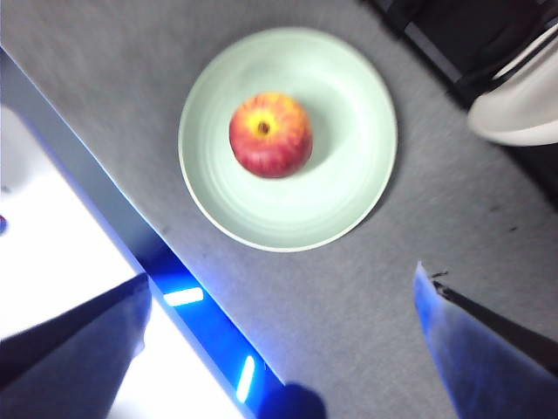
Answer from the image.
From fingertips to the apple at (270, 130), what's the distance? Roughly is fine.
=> 8 inches.
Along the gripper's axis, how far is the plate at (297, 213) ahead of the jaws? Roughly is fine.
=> 9 inches.
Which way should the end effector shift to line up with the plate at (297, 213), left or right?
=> Right.
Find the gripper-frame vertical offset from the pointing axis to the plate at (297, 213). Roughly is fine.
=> 3 inches down.
